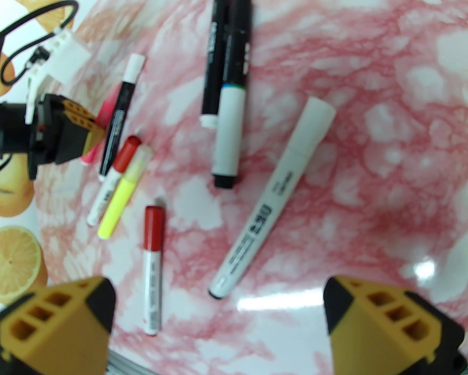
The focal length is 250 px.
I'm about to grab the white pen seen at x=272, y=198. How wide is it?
about 0.6 inches
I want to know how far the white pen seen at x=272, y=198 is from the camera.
about 5.2 inches
